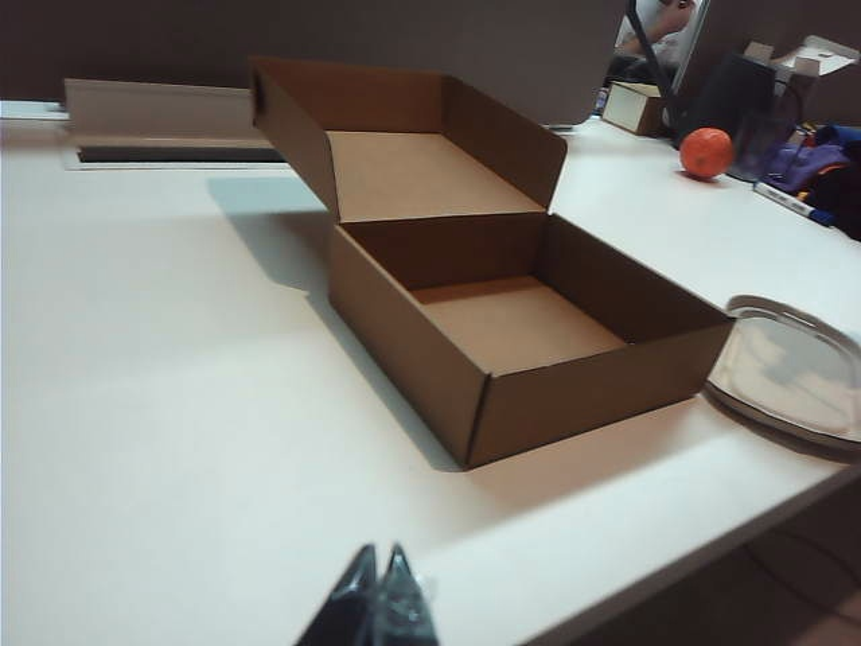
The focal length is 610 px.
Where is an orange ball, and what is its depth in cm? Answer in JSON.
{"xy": [706, 151], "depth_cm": 94.2}
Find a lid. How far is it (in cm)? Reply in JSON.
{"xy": [794, 370], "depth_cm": 48.1}
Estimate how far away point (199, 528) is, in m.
0.271
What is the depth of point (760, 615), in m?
1.021
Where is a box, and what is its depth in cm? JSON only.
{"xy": [525, 325], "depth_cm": 46.9}
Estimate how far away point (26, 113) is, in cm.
65.3
